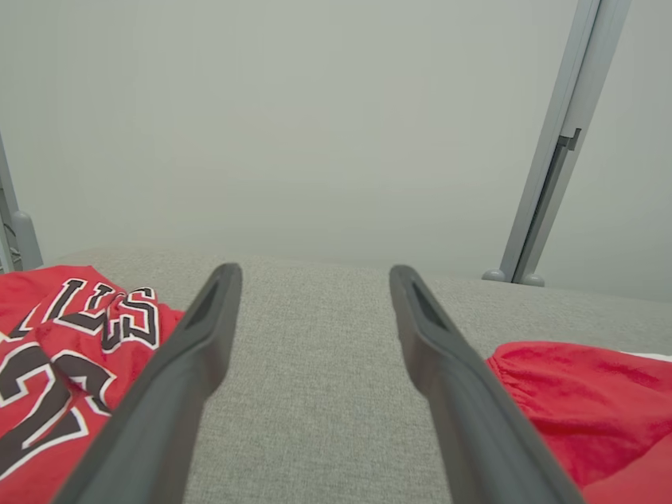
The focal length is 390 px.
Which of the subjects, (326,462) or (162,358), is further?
(326,462)

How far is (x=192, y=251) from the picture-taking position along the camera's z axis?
0.46 meters

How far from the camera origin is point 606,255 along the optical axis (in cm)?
68.3

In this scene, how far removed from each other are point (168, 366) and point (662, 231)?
32.48 inches

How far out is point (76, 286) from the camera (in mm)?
259

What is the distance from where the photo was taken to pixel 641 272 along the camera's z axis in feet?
2.26

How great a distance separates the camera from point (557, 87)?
0.58 m

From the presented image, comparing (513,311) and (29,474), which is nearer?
(29,474)

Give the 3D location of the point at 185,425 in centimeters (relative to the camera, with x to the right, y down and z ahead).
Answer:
(-2.7, 3.1, 6.9)

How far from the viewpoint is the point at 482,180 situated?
25.51 inches

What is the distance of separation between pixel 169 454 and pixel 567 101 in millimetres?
700

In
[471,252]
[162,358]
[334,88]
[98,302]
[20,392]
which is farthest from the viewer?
[471,252]

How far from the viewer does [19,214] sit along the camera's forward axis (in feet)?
2.49

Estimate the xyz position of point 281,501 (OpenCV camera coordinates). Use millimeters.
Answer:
(-27, 124, 191)

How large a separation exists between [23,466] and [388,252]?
2.017ft

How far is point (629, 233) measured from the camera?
661mm

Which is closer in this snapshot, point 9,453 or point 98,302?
point 9,453

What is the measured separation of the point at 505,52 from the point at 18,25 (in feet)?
2.54

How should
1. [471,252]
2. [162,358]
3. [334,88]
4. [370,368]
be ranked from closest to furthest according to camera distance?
[162,358]
[370,368]
[334,88]
[471,252]

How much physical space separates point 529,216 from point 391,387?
0.53 m

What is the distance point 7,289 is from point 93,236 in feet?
1.85

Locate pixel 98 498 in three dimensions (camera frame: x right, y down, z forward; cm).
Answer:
(-3.4, 3.5, 5.3)

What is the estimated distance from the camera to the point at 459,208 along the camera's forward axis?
67.1 centimetres
